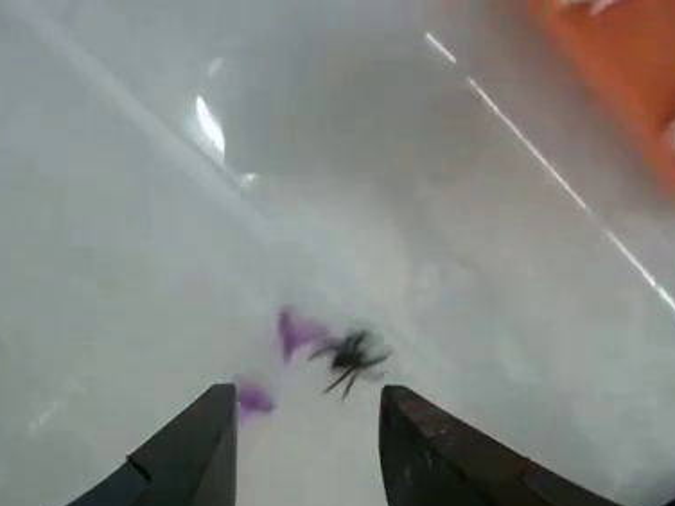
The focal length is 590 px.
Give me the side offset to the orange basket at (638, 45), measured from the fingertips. 11.5 cm to the right
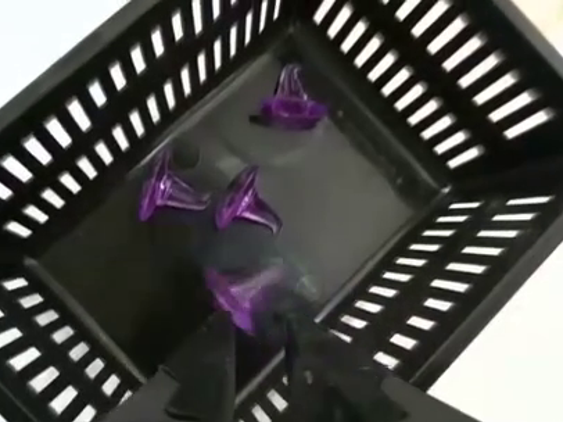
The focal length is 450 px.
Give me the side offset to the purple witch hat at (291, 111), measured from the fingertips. 1.4 cm to the right
